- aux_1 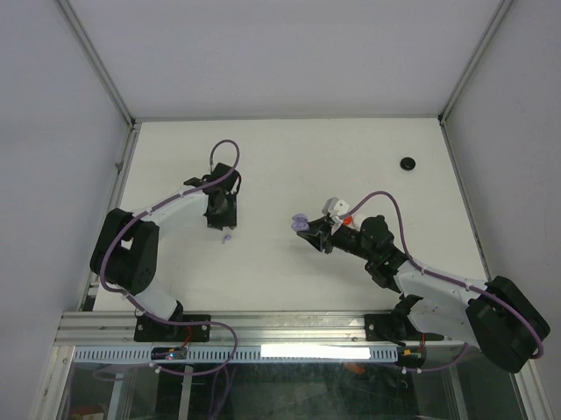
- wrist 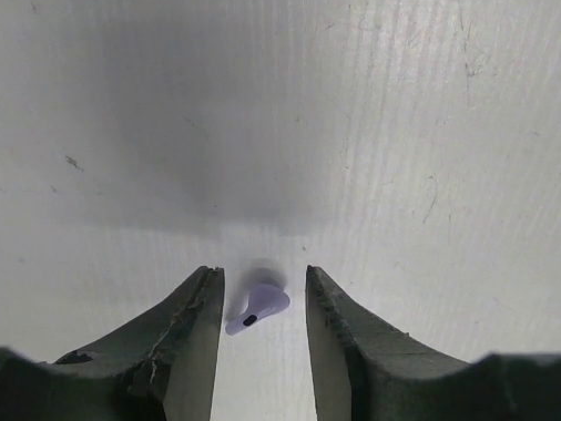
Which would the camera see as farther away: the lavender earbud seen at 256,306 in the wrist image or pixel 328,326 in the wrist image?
The lavender earbud seen at 256,306 in the wrist image
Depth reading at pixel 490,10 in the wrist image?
About 131 millimetres
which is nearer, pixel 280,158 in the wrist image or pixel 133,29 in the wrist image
Pixel 133,29 in the wrist image
